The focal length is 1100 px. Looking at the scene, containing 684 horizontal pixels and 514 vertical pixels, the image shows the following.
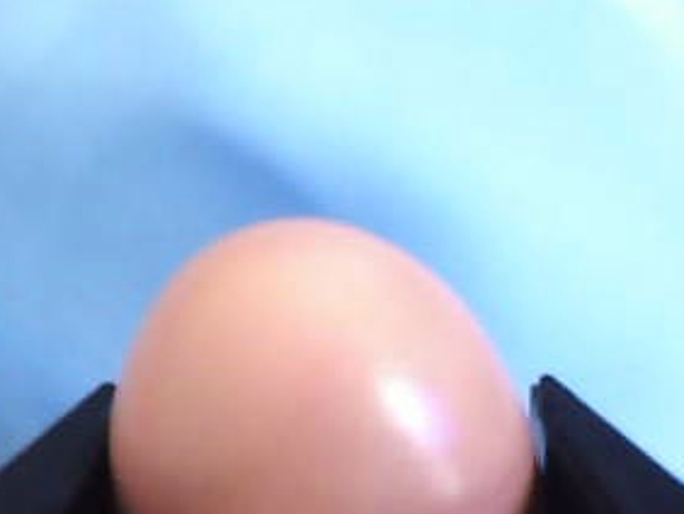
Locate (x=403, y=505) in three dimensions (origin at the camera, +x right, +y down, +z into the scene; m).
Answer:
(0.006, 0.024, 0.111)

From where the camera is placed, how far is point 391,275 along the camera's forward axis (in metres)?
0.123

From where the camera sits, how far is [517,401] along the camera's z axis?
126mm

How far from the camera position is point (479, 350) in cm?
12.4

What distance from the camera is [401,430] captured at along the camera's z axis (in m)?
0.113

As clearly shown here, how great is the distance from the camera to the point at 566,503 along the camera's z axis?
10.7 cm

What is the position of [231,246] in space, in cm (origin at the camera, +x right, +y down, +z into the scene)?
(-1.3, -0.1, 12.8)

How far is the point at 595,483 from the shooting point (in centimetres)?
10.2

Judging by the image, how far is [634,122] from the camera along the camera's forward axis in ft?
0.661

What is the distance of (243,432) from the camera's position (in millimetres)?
112

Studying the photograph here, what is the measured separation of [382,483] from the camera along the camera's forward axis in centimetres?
11.1
